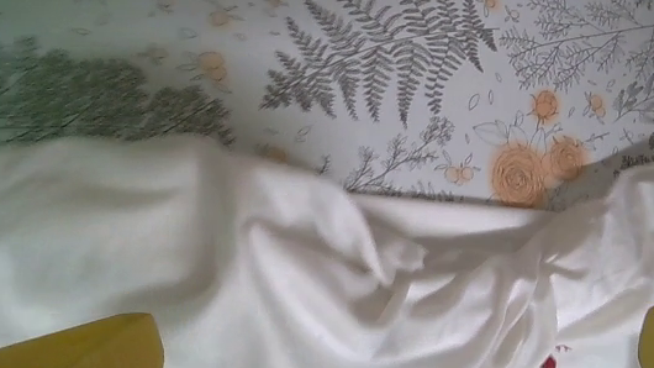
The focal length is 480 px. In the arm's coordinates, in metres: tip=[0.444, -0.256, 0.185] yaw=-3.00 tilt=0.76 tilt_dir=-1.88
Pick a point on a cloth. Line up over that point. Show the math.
Cloth: at (426, 294)
Spot straight below the gripper: (276, 290)
Error right in the picture: about 0.067 m
Error up in the picture: about -0.004 m
Picture right, in the arm's axes = (cos(yaw), sin(yaw)) = (cos(-3.00), sin(-3.00)) = (-0.990, -0.141)
Picture up, in the arm's axes = (-sin(yaw), cos(yaw)) = (0.141, -0.990)
Move = error right * picture right + error up * picture up = 0.067 * (-0.990, -0.141) + (-0.004) * (0.141, -0.990) = (-0.067, -0.005) m
New position = tip + move = (0.444, -0.256) + (-0.067, -0.005) = (0.377, -0.261) m
Distance to move = sqrt((-0.067)^2 + (-0.005)^2) = 0.067 m
Lined up before moving (within 0.02 m)? 0.067 >= 0.02, so no
